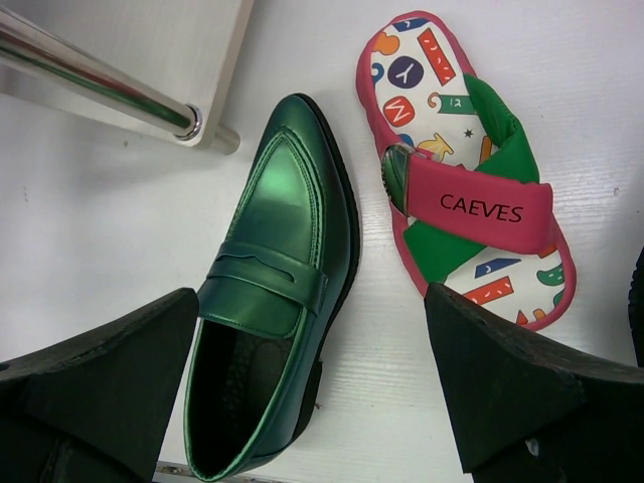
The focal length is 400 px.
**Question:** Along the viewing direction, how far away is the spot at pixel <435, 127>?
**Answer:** ~291 millimetres

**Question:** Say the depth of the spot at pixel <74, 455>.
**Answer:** ~77 millimetres

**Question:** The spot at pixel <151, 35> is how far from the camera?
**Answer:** ~341 millimetres

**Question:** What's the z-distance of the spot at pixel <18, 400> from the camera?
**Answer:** ~63 millimetres

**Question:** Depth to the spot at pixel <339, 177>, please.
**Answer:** ~324 millimetres

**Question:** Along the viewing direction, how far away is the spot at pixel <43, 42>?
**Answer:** ~203 millimetres

